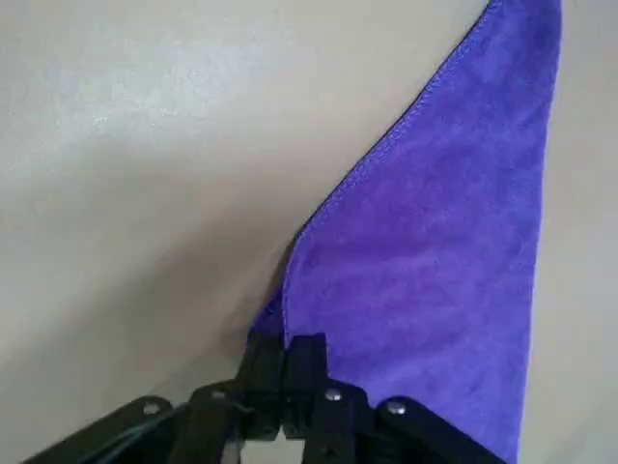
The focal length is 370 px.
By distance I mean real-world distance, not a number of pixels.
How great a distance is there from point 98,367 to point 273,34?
17.2 cm

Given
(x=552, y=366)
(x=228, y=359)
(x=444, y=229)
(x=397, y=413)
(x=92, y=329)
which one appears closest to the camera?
(x=397, y=413)

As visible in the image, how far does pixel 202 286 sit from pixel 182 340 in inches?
1.12

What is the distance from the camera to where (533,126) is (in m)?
0.22

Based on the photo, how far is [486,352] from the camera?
0.24 meters

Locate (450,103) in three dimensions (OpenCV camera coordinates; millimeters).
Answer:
(74, -71, 200)

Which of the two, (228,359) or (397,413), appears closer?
(397,413)

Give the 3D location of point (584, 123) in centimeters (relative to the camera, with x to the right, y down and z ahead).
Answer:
(17.2, -7.1, 23.4)

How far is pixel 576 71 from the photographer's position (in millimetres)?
223

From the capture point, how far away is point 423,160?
0.20m

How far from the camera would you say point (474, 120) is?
0.21 metres

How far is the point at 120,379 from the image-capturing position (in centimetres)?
17.5

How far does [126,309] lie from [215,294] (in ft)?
0.13

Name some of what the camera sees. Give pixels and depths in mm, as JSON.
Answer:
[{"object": "towel", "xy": [434, 261], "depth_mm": 216}]

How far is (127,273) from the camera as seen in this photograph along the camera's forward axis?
6.57 inches

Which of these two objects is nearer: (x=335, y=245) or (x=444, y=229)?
(x=335, y=245)

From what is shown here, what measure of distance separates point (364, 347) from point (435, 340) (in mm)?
49

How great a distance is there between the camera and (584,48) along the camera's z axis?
22.1cm
